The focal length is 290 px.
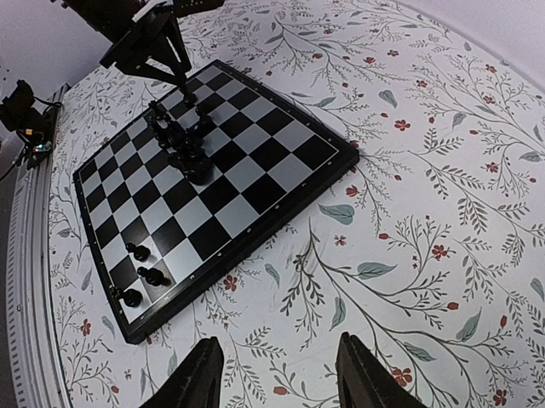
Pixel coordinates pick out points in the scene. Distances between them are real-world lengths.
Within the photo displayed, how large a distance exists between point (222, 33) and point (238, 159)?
0.342 m

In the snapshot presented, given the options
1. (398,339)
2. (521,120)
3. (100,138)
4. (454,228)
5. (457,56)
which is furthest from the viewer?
(100,138)

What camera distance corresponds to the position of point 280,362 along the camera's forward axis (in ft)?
0.672

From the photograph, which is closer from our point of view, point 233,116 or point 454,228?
point 454,228

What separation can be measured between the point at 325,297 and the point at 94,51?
0.803 meters

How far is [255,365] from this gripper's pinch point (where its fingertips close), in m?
0.140

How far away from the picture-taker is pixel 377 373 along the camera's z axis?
6.6 centimetres

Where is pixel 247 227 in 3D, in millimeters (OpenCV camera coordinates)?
(-23, 22, 251)

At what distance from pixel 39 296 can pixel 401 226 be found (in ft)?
1.468

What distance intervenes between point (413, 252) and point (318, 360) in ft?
0.383

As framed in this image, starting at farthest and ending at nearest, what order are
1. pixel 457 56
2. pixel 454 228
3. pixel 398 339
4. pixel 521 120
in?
1. pixel 457 56
2. pixel 521 120
3. pixel 454 228
4. pixel 398 339

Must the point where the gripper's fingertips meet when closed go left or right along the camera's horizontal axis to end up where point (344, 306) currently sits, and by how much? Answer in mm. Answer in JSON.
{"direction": "right", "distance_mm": 54}

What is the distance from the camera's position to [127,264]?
0.262m

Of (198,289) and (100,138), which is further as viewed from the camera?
(100,138)

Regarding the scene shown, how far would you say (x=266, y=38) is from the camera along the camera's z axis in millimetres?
431

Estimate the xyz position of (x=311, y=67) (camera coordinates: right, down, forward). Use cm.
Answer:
(5.1, -18.3, 36.5)

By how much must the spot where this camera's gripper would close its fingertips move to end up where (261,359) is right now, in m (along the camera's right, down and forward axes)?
(-0.011, 0.073, 0.116)

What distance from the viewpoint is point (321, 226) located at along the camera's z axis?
25.3 centimetres

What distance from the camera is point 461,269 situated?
20.2cm

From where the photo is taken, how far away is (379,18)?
0.399 m

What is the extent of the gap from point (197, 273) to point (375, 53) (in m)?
0.358

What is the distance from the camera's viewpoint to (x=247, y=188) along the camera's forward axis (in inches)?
10.67

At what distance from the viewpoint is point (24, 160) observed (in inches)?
18.93

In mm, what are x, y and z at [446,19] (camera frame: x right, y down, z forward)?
(299, -316, 373)

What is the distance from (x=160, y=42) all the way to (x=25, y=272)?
1.258ft

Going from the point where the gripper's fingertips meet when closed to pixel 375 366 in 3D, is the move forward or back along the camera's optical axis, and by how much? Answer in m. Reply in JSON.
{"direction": "back", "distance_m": 0.024}

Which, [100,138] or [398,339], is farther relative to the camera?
[100,138]
